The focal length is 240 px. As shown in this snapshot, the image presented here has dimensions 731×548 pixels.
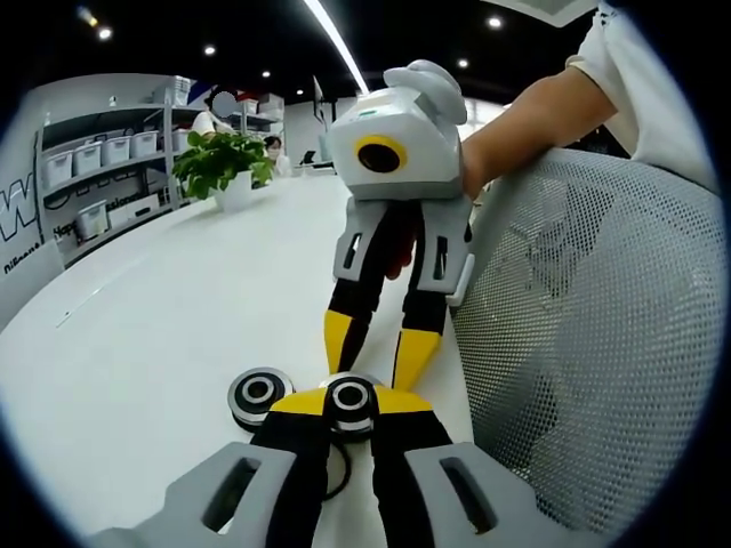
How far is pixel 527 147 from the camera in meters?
0.181

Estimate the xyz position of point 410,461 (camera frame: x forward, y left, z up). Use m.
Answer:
(0.052, -0.014, -0.052)

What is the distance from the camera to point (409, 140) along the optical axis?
0.105 meters

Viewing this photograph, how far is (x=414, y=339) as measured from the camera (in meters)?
0.127

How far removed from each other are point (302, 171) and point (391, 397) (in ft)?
6.748

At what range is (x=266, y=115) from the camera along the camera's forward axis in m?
3.239

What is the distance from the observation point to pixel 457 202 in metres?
0.141

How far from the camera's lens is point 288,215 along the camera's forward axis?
1.914 feet

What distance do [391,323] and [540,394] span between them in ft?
0.453

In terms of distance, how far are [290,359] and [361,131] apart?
160mm

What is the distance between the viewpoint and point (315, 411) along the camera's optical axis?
0.082 m

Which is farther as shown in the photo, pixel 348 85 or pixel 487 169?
pixel 348 85

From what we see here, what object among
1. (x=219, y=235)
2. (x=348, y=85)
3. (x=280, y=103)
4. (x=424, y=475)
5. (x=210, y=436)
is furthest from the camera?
(x=348, y=85)

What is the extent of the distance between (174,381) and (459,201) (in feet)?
0.818

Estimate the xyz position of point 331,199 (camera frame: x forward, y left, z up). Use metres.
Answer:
(0.754, 0.095, 0.256)

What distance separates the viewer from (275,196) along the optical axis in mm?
882

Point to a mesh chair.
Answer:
[594, 344]

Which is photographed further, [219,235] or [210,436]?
[219,235]
